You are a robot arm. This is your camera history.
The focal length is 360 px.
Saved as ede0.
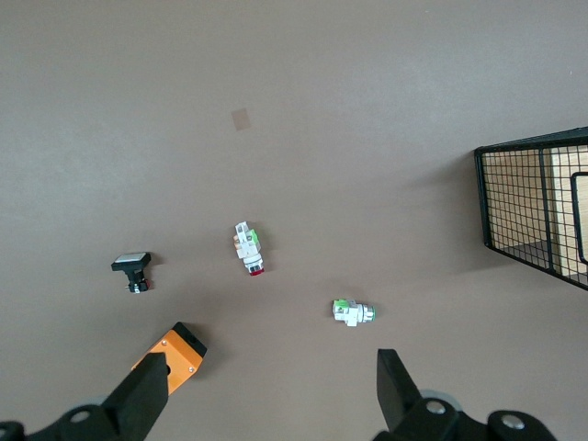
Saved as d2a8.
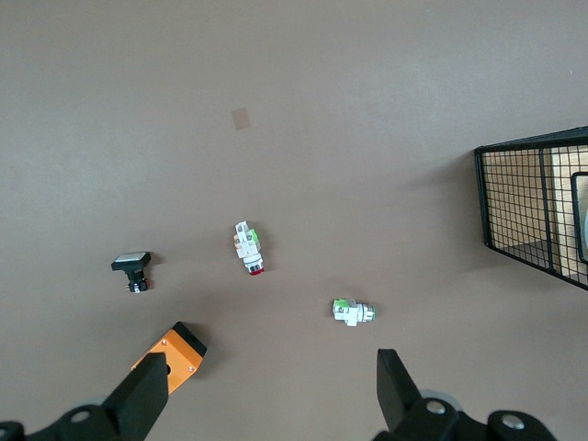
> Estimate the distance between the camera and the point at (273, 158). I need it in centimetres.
54.4 cm
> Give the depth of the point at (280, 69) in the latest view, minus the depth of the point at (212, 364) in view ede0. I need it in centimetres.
-8.4 cm
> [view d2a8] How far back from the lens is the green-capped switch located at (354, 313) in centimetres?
54.8 cm
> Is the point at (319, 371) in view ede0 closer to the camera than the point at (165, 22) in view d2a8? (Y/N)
N
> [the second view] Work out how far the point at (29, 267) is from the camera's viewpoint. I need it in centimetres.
57.9 cm
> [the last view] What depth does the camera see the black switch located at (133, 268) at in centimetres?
54.7 cm
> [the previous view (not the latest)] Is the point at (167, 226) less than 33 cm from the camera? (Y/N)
N
